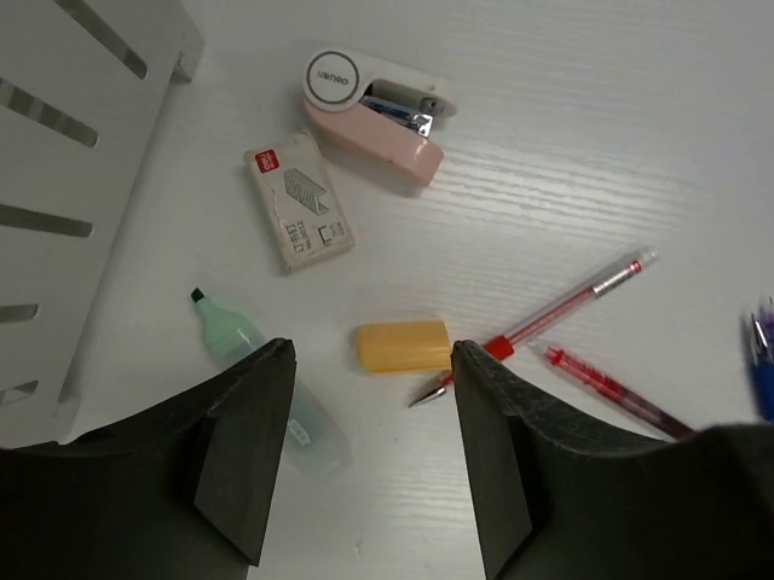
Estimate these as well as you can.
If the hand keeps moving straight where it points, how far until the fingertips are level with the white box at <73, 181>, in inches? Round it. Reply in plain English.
The gripper's remaining advance to be level with the white box at <73, 181> is 2 in.
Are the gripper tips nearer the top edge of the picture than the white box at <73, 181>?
No.
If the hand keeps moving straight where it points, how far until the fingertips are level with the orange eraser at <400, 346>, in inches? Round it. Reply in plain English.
The gripper's remaining advance to be level with the orange eraser at <400, 346> is 1 in.
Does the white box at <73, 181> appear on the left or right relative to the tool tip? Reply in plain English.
Relative to my fingers, the white box at <73, 181> is on my left.
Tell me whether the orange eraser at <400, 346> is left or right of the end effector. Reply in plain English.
In this image, the orange eraser at <400, 346> sits on the gripper's right.
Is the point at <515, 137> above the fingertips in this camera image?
Yes.
